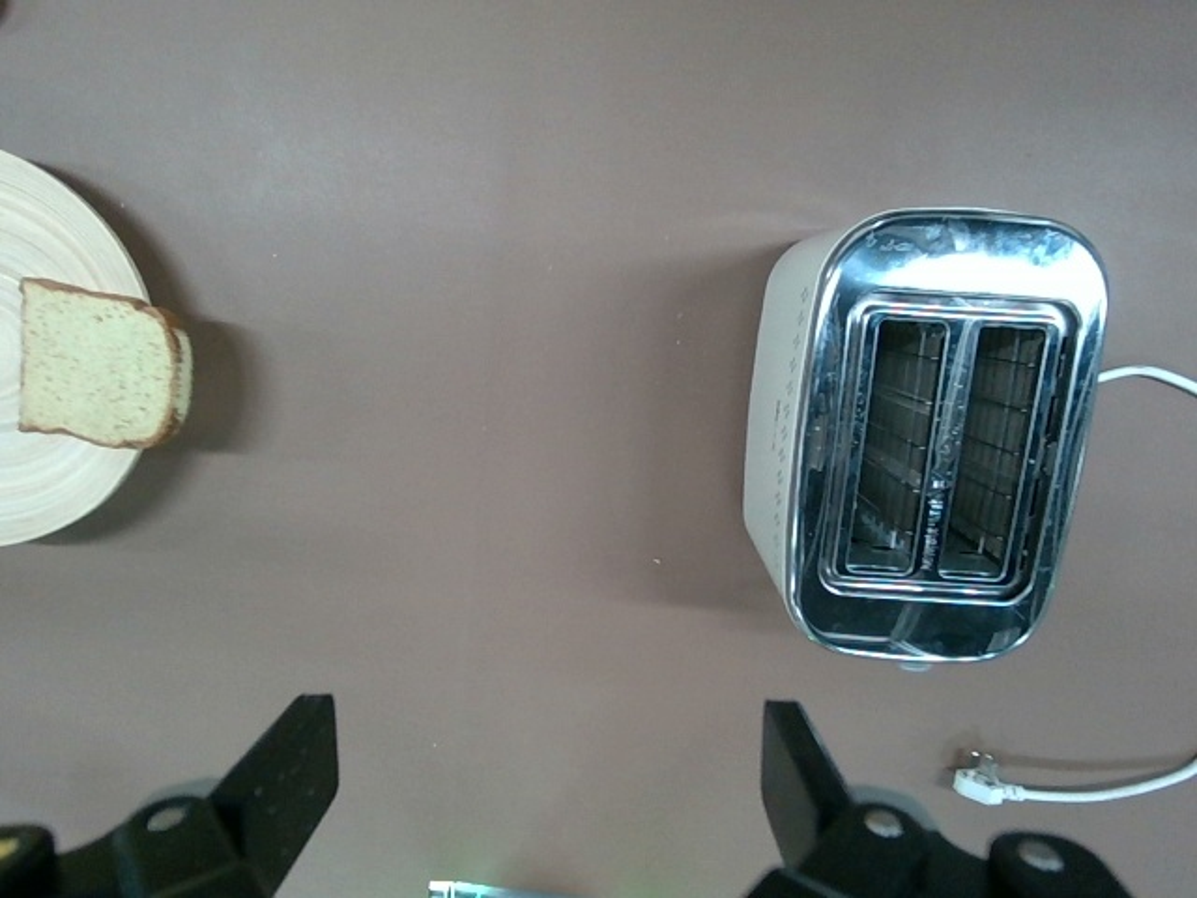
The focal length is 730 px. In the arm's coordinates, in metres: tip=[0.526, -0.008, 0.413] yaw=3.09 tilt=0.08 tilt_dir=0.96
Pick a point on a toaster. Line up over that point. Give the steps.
Toaster: pixel (936, 440)
Where the gripper would land: (606, 432)
Error right in the picture ~ 0.184 m
Error up in the picture ~ 0.022 m
Picture right, in the arm's axes = (cos(yaw), sin(yaw)) = (cos(3.09), sin(3.09)) = (-0.999, 0.052)
Picture up, in the arm's axes = (-sin(yaw), cos(yaw)) = (-0.052, -0.999)
Move = error right * picture right + error up * picture up = 0.184 * (-0.999, 0.052) + 0.022 * (-0.052, -0.999) = (-0.185, -0.012) m
New position = tip + move = (0.526, -0.008) + (-0.185, -0.012) = (0.341, -0.020) m
Distance to move = sqrt((-0.185)**2 + (-0.012)**2) = 0.185 m
Lined up before the move (within 0.02 m)? 0.185 >= 0.02, so no
